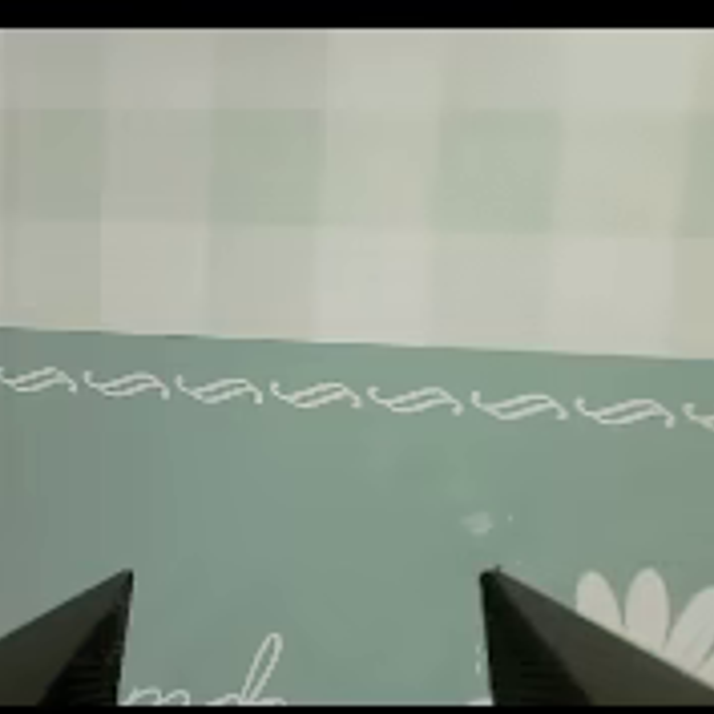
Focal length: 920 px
**What depth would a depth sensor at the camera report for the surface at x=389, y=421? Use centimeters.**
33.3cm.

**What's the depth to the surface at x=635, y=357? Use centimeters.**
32.3cm.

**Find the depth of the surface at x=554, y=336. Use centimeters.**
32.6cm.

**Camera-to-surface at x=352, y=554 range? Use centimeters.**
33.6cm.

**Is the gap between the camera and the surface at x=457, y=106 smaller than 70cm?**
Yes.

**What's the depth to the surface at x=611, y=187? Use centimeters.**
32.2cm.

